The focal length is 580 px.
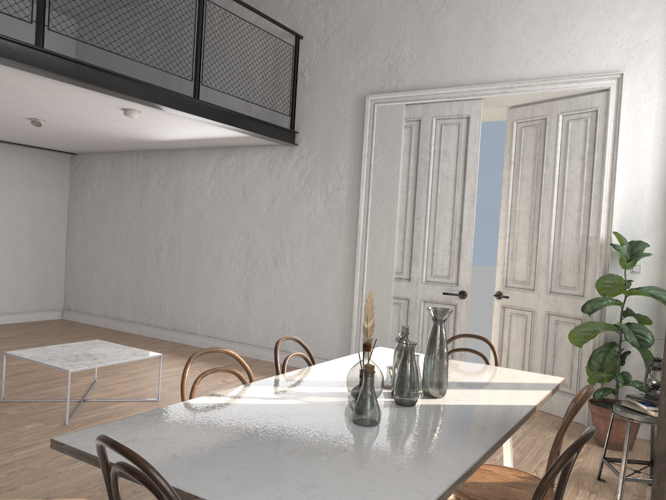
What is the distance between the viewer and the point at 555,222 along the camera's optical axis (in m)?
5.16

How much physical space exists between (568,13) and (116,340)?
6121mm

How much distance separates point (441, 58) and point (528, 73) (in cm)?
86

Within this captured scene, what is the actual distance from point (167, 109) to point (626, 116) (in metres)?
3.80

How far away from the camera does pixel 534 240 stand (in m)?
5.34

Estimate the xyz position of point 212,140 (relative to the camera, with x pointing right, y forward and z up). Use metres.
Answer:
(-1.37, 6.54, 1.29)

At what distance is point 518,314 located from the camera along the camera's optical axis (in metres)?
5.46

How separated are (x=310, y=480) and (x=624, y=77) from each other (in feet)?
14.5

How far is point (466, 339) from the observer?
213 inches

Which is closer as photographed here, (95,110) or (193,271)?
(95,110)

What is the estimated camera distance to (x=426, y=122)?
18.5 feet

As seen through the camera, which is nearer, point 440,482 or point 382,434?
point 440,482

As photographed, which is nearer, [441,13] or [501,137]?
[441,13]

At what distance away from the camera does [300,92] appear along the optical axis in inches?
252

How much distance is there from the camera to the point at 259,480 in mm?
1545

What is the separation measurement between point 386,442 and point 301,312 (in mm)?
4506

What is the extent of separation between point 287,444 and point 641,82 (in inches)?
171

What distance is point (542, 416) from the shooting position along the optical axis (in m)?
5.05

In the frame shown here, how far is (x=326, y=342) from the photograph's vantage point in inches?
244

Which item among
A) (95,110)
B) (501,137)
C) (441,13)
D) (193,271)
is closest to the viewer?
(95,110)

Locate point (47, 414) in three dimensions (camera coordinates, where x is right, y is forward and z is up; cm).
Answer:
(-214, 431, -119)

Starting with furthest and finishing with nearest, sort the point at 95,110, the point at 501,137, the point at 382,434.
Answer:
the point at 501,137 → the point at 95,110 → the point at 382,434

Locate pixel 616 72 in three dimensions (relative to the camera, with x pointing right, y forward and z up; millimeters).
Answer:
(2311, 4694, 1483)
